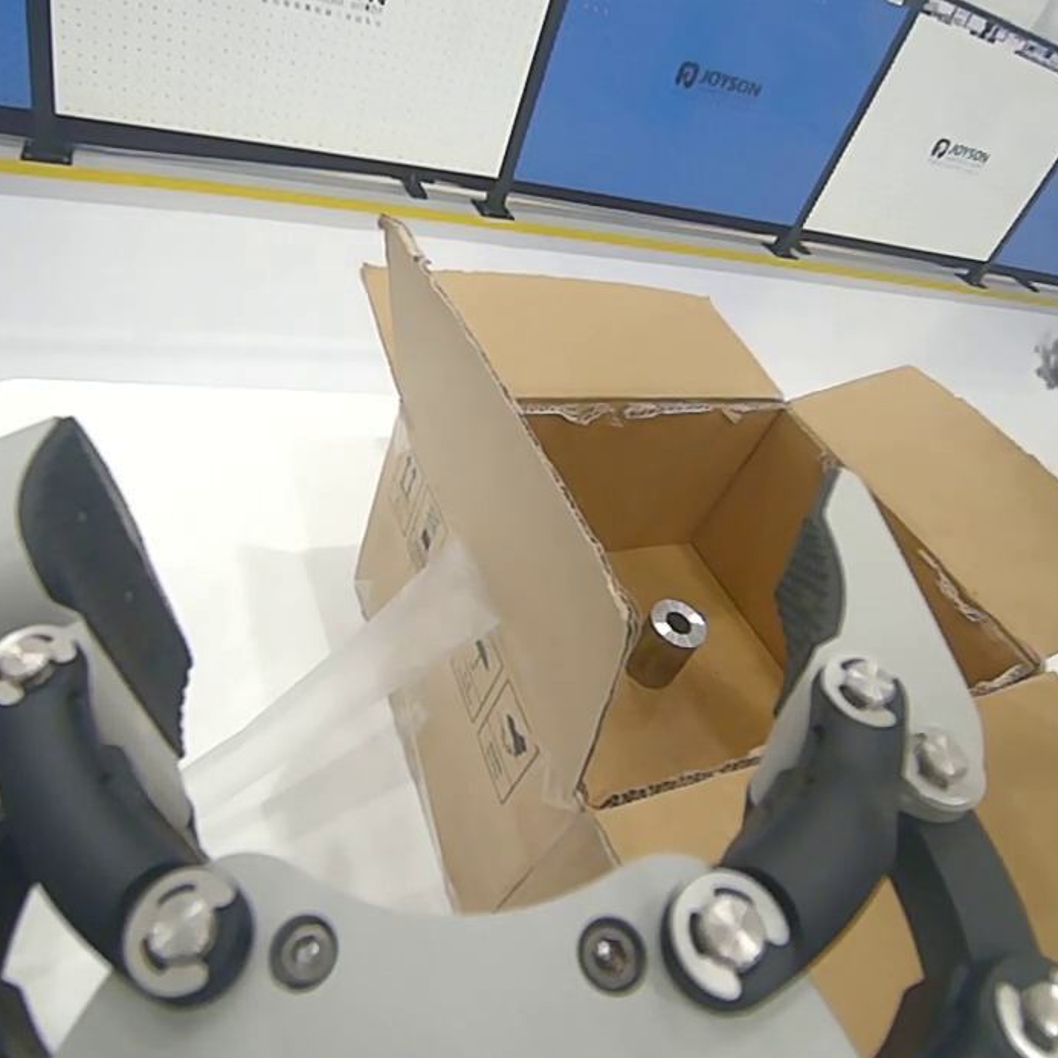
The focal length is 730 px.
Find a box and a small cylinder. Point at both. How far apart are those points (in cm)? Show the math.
Box: at (606, 448), depth ≈ 49.0 cm
Small cylinder: at (675, 626), depth ≈ 48.9 cm
Gap across the image ≈ 12.8 cm
Depth gap = 49.0 − 48.9 = 0.1 cm
Distance = √(gap across the image² + depth gap²) = √(12.8² + 0.1²) = 12.8 cm
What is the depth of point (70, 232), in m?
1.860
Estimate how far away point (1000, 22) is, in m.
2.703
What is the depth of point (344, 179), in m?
2.532
